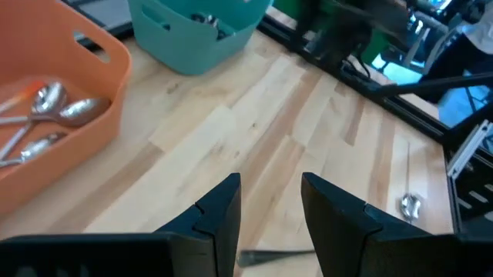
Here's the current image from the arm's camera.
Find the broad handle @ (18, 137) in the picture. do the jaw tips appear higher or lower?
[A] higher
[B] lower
B
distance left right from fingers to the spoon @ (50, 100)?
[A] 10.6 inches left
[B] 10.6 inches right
A
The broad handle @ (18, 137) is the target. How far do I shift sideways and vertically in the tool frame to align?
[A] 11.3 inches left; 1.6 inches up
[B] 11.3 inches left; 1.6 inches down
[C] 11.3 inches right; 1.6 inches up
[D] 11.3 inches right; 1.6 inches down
B
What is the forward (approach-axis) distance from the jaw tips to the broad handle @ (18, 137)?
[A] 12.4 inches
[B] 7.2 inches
B
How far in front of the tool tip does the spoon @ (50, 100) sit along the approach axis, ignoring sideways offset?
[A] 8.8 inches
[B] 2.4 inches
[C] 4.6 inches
A
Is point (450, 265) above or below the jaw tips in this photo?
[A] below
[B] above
A
